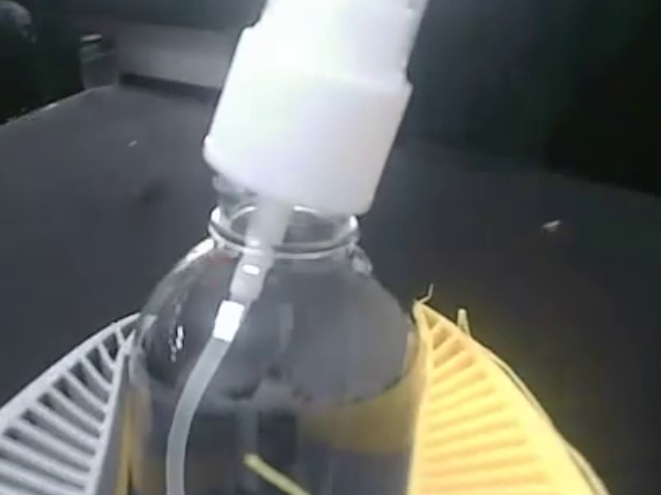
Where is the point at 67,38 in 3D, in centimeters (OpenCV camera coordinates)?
(-75.5, -60.1, 204.0)

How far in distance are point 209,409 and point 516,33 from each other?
1.445ft

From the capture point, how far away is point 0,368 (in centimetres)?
27.9

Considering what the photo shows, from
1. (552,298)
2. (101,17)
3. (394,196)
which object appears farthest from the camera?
(101,17)

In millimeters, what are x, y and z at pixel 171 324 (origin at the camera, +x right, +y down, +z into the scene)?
(-23, 11, 107)

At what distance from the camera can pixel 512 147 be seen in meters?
0.528

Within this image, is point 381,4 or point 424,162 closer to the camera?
point 381,4

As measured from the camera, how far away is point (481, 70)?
0.504m

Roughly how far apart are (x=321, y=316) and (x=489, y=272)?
262mm

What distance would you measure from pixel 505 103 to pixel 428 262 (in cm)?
19.7

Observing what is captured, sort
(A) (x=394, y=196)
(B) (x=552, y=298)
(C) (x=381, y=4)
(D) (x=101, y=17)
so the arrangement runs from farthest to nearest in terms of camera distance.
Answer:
(D) (x=101, y=17) > (A) (x=394, y=196) > (B) (x=552, y=298) > (C) (x=381, y=4)

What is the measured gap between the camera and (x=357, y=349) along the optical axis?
10.6 cm

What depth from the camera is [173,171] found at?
44.2 centimetres

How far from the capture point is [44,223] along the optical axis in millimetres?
380

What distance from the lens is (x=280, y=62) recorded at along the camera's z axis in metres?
0.091

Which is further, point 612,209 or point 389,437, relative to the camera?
point 612,209

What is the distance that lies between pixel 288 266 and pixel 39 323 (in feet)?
0.769

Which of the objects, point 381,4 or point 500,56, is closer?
point 381,4

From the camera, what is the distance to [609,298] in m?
0.340

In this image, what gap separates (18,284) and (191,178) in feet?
0.442

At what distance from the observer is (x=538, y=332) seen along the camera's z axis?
316 mm

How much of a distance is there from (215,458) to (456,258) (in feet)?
0.905

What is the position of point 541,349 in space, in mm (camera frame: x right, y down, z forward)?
(83, 40, 307)
